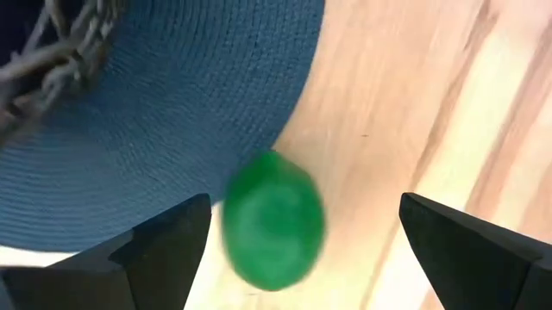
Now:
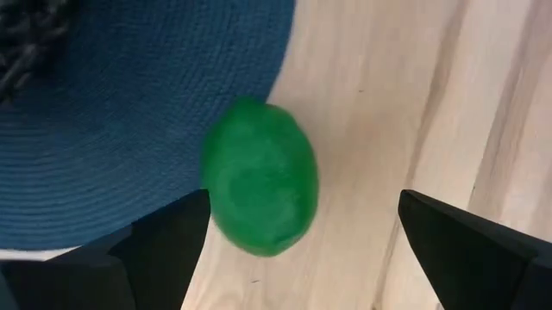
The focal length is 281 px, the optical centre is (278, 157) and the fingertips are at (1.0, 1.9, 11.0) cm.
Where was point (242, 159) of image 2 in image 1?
[258, 202]
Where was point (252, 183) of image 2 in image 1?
[264, 225]
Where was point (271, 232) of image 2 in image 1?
[274, 272]
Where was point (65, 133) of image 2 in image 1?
[85, 147]
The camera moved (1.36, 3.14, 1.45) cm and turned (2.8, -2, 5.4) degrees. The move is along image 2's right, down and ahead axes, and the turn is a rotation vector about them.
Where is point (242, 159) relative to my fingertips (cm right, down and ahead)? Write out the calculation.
Match in image 1: (258, 202)
Lens distortion: small
With the camera's turn undone = (258, 202) rotated by (-2.8, 2, -5.4) degrees = (273, 217)
Parallax in y = 217 − 159 = 58 px
Pixels from centre = 217 − 157 = 60 px
Depth = (focal length × move down − pixels from centre × move ahead) ÷ parallax = (281 × 3.14 − 60 × 1.45) ÷ 58 = (882.34 − 87) ÷ 58 = 795.34 ÷ 58 = 13.7 cm
Right of the camera = (x − centre x) × depth ÷ focal length = (242 − 278) × 13.7 ÷ 281 = -1.8 cm
Down from the camera = (y − centre y) × depth ÷ focal length = (159 − 157) × 13.7 ÷ 281 = 0.1 cm
From the fingertips = (right, down, depth) − fingertips = (-1.8, 0.1, 13.7) − (1.0, 1.9, 11.0) = (-2.8, -1.8, 2.7) cm
Between the fingers? no
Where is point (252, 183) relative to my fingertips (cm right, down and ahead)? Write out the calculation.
Match in image 1: (264, 225)
Lens distortion: small
With the camera's turn undone = (264, 225) rotated by (-2.8, 2, -5.4) degrees = (281, 240)
Parallax in y = 240 − 183 = 57 px
Pixels from centre = 240 − 157 = 83 px
Depth = (focal length × move down − pixels from centre × move ahead) ÷ parallax = (281 × 3.14 − 83 × 1.45) ÷ 57 = (882.34 − 120.35) ÷ 57 = 761.99 ÷ 57 = 13.4 cm
Right of the camera = (x − centre x) × depth ÷ focal length = (252 − 278) × 13.4 ÷ 281 = -1.2 cm
Down from the camera = (y − centre y) × depth ÷ focal length = (183 − 157) × 13.4 ÷ 281 = 1.2 cm
From the fingertips = (right, down, depth) − fingertips = (-1.2, 1.2, 13.4) − (1.0, 1.9, 11.0) = (-2.2, -0.7, 2.4) cm
Between the fingers? no
